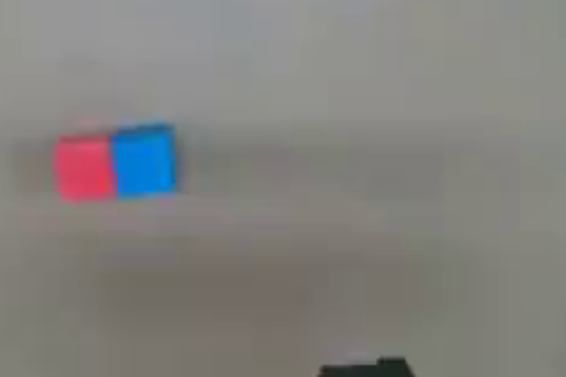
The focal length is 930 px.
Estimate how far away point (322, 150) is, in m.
0.596
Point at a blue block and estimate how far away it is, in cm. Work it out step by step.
Location: (142, 159)
Edge pixels: (140, 126), (146, 193)
Apparent span = √((146 − 140)² + (193 − 126)²) = 67 px
Actual span ≈ 4.1 cm
Depth = focal length × actual span ÷ apparent span = 930 × 4.1 ÷ 67 = 56.9 cm
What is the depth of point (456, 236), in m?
0.602
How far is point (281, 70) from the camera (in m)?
0.591
